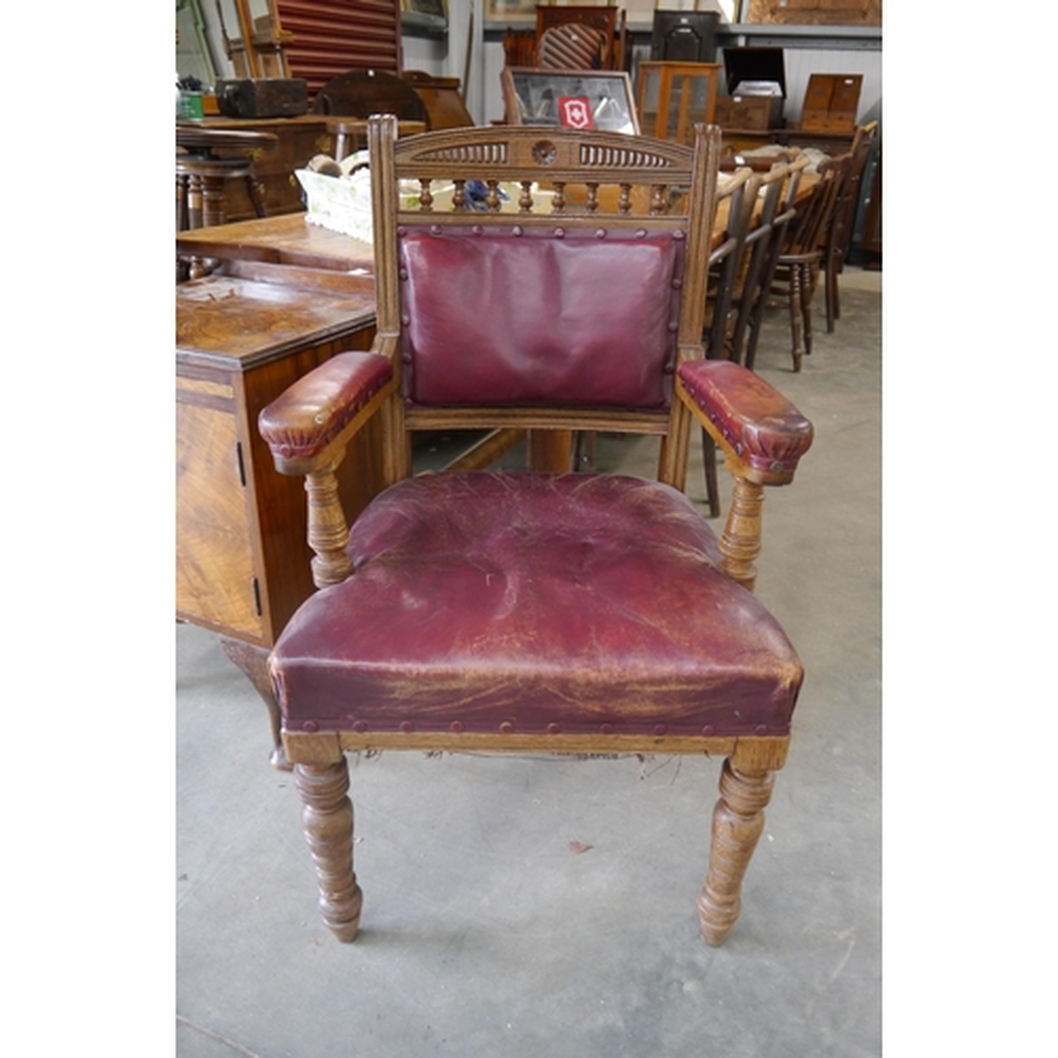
Prompt: How far away does the red leather backrest sit from the point where this was shot? (Unit: metres) Just the number.
Response: 1.71

Prompt: I'd like to know the width of the wooden chair frame at x=350, y=409. (Unit: metres) Just the number.
Response: 0.67

Prompt: Not the length, the width: how wide is the chair foot at x=733, y=847? (Unit: metres) Just the number.
Response: 0.05

Prompt: Which object is bigger overall: the wooden chair frame at x=350, y=409 or the red leather backrest?
Response: wooden chair frame

Prompt: If you measured the red leather seat cushion with a tape, what would you get along its longest side? (Unit: metres) Just the number.
Response: 0.55

Prompt: Measure the red leather seat cushion at x=534, y=616 to the red leather backrest at x=540, y=316, straight line. (Unit: metres) Just the number.
Response: 0.50

